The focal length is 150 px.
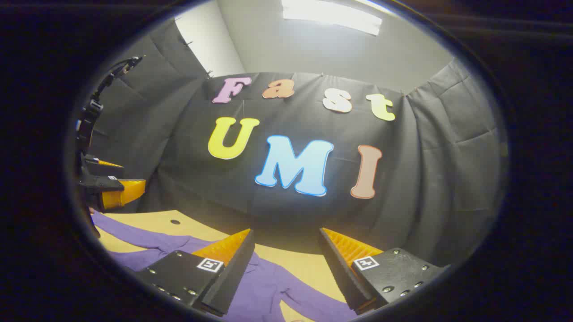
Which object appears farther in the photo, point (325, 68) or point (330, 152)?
point (325, 68)

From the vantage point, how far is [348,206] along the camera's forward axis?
1.438ft

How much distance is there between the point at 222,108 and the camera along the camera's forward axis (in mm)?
511

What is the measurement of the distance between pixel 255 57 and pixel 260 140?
100.7 cm

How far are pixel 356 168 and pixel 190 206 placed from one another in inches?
26.85

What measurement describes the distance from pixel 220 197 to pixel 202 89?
1.753ft

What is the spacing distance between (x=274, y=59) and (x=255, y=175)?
112.0 cm

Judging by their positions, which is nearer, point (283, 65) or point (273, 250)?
point (273, 250)

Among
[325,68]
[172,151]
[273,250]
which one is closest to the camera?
[273,250]

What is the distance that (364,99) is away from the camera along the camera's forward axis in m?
0.50

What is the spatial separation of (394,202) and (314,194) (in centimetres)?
31.7

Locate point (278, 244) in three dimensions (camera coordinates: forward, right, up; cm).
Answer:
(43.7, -3.3, -32.0)

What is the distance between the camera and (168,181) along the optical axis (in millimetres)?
485

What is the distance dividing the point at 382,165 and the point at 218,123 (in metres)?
0.65

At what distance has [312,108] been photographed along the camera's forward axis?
51.8 centimetres

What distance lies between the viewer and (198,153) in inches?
19.75

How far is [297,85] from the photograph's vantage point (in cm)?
53.9

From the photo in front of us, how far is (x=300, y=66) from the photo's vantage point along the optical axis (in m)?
0.94

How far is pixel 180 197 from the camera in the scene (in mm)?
496

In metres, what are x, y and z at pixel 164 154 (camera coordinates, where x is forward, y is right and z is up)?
(0.432, -0.505, 0.050)

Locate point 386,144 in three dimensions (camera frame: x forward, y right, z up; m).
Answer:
(0.445, 0.370, 0.087)

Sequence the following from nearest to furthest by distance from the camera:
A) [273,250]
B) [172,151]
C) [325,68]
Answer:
[273,250]
[172,151]
[325,68]

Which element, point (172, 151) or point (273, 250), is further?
point (172, 151)
